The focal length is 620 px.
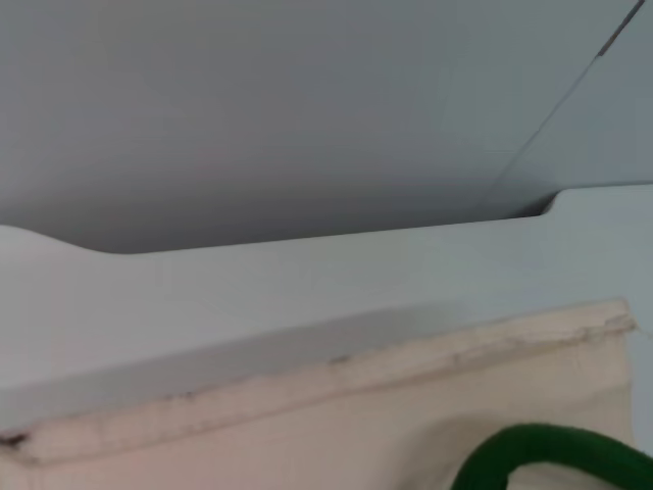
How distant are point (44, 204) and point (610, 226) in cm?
41.4

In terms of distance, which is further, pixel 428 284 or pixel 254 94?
pixel 428 284

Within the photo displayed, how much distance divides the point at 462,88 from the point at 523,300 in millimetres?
141

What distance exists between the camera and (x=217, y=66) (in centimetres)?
27.8

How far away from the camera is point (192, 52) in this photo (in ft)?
0.87

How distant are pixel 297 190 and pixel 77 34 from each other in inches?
6.47

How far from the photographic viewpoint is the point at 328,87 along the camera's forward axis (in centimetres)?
31.4

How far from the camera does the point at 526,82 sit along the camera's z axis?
14.61 inches

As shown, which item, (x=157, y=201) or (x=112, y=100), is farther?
(x=157, y=201)

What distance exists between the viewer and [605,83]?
401 mm

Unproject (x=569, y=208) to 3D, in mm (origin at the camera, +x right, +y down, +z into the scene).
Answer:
(196, -31, 492)

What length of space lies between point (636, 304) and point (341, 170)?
0.785 ft

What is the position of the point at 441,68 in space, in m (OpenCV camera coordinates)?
(0.065, -0.096, 0.334)

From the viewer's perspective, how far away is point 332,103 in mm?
325

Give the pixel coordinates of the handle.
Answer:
(551, 453)

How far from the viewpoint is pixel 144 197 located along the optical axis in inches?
13.01

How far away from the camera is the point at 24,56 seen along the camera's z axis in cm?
24.1
